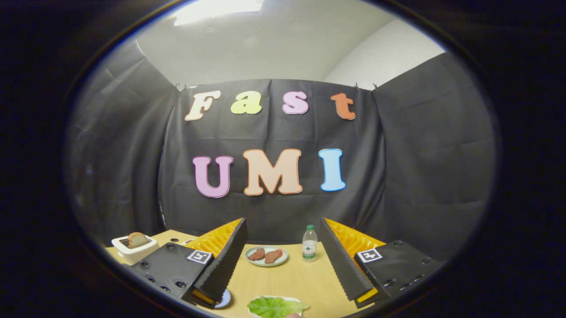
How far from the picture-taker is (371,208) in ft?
2.667

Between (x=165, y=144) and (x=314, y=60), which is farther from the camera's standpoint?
(x=314, y=60)

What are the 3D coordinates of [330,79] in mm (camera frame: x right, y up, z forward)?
(806, 1597, 2087)

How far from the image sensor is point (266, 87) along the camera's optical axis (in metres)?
1.016

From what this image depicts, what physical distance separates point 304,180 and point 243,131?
53.7 cm

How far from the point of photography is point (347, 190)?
2.772ft

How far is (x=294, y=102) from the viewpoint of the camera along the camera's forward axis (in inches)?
38.86

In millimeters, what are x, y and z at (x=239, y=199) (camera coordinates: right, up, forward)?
(-268, -284, 836)

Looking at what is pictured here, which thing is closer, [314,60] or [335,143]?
[335,143]

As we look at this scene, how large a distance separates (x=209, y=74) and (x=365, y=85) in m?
2.338

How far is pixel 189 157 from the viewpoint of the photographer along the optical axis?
2.847 ft

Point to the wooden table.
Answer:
(305,278)

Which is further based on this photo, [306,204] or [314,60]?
[314,60]

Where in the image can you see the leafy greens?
(275, 307)

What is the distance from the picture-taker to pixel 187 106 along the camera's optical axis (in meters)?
0.945

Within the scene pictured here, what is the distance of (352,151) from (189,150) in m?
1.138

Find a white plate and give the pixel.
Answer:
(300,313)

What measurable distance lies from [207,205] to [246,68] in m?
2.304

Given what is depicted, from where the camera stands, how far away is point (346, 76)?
5.292 ft

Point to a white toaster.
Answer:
[134,252]

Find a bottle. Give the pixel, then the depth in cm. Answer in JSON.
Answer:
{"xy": [309, 242], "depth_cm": 49.7}

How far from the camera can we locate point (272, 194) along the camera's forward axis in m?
0.846
